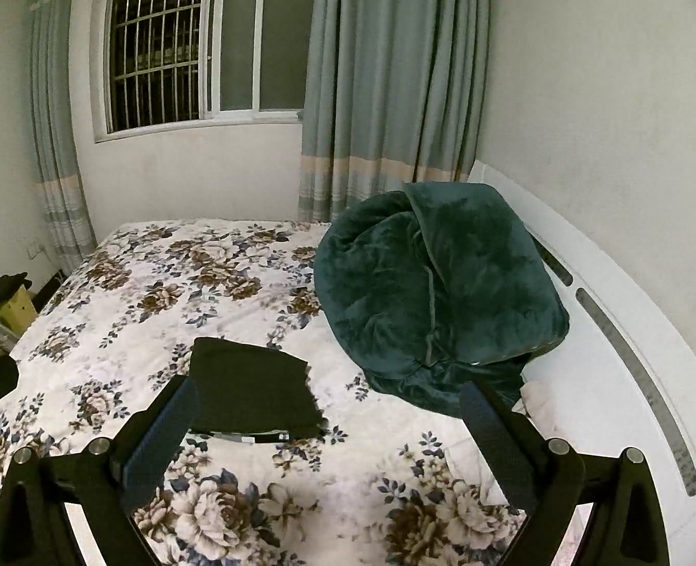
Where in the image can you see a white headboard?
(639,349)

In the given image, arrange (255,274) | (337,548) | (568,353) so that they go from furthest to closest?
1. (255,274)
2. (568,353)
3. (337,548)

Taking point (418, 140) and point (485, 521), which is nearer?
point (485, 521)

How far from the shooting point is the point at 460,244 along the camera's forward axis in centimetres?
107.0

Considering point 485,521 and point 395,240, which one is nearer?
point 485,521

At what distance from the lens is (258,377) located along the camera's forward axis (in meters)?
0.889

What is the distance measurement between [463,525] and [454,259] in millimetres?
839

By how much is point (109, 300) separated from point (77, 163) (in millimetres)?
1250

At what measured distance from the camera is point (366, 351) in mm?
1010

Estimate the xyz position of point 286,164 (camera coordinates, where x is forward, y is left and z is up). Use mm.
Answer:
(1762, 357, 696)

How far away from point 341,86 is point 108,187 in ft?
5.356

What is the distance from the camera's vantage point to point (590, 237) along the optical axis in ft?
2.712

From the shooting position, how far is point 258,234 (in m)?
1.629

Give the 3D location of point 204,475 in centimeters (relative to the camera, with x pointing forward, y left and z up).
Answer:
(65.4, 36.7, -50.2)

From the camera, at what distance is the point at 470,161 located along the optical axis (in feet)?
5.786

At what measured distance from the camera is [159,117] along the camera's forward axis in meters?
1.613

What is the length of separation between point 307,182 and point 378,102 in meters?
0.625

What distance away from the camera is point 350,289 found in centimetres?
110.0
